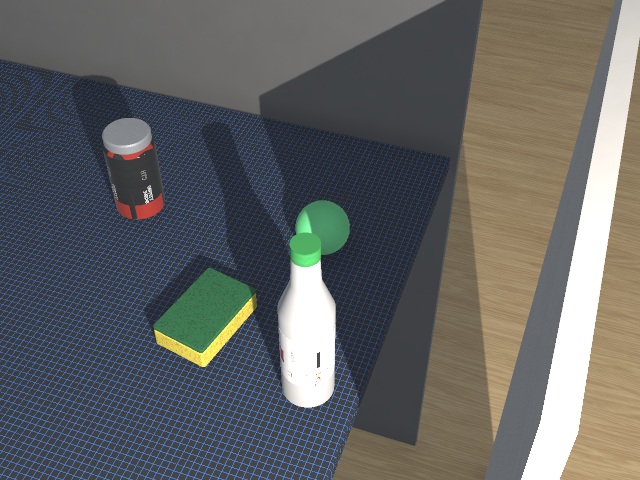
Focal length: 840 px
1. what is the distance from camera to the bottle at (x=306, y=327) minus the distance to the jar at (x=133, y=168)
approx. -9.6 in
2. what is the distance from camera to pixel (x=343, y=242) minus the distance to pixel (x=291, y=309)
approx. 9.5 in
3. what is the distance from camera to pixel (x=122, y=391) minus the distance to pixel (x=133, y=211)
approx. -7.2 in
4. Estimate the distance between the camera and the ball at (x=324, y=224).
approx. 41.6 in
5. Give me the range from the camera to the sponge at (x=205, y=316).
approx. 38.9 in
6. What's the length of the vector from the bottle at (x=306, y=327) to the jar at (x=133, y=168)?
approx. 14.9 in
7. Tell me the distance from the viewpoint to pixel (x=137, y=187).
approx. 43.6 in
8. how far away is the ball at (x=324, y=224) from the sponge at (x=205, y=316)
approx. 7.5 in
